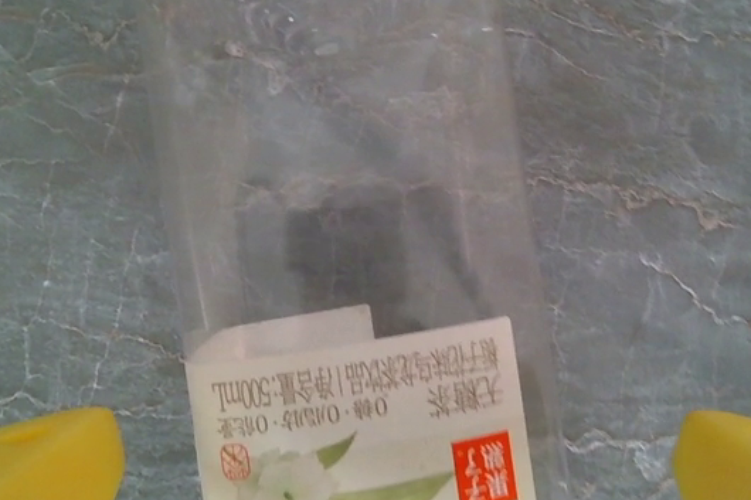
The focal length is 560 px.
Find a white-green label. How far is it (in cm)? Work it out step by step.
Position in the image: (357, 455)
Endpoints: (202, 479), (526, 443)
Span in pixels = √((526 − 202)² + (479 − 443)²) = 326 px
True span ≈ 5.7 cm
Depth = focal length × true span ÷ span in pixels = 560 × 5.7 ÷ 326 = 9.8 cm
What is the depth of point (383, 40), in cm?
14.8
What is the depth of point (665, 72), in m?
0.157
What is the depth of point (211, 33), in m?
0.143
